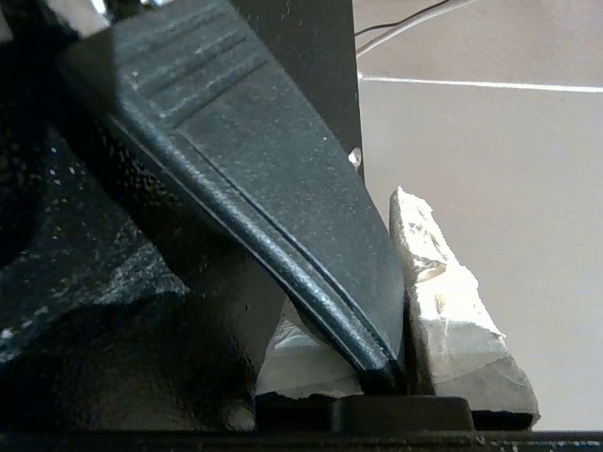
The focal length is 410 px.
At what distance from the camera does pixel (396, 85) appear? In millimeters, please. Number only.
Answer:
667
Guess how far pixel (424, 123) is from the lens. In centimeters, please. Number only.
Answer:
63
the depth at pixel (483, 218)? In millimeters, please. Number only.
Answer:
563
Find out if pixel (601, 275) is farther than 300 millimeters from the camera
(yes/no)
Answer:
Yes.
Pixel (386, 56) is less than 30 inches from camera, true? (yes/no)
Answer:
Yes.
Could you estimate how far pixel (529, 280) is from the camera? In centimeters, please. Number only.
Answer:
52
